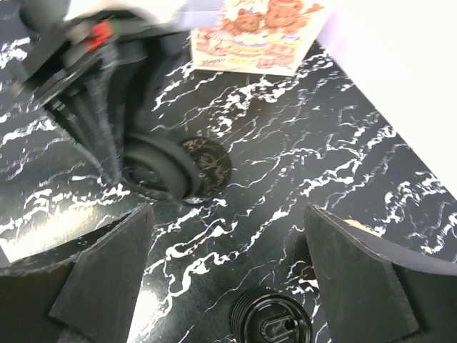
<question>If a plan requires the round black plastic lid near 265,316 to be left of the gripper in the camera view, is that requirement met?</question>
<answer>no</answer>
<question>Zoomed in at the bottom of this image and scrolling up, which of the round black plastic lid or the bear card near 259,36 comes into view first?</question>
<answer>the round black plastic lid</answer>
